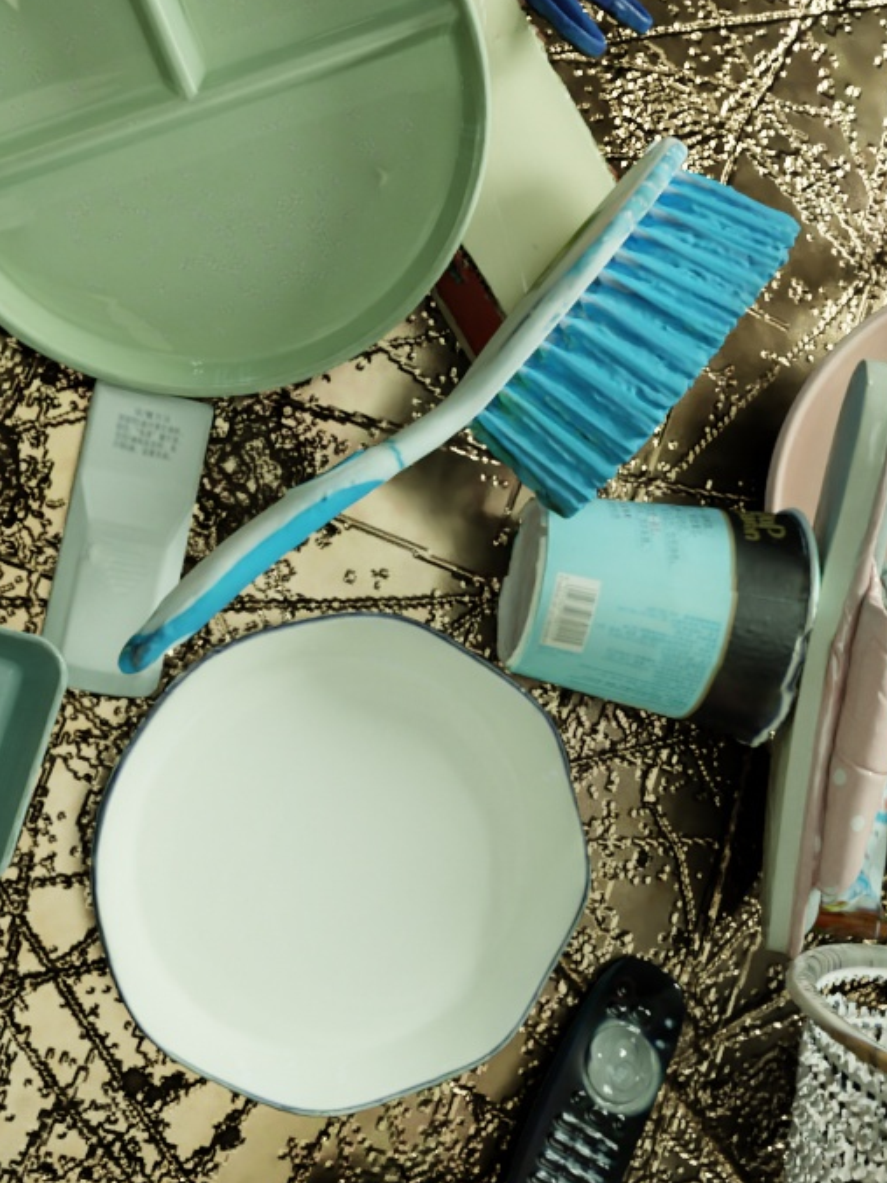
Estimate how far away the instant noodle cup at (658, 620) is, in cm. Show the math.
Opposite edges: (498, 616), (812, 616)
Real span ≈ 13.9 cm
Apparent span = 812 - 498 = 314 px
Focal length ≈ 1610 px
Depth = focal length · real span / apparent span = 1610 · 13.9 / 314 = 71.3 cm
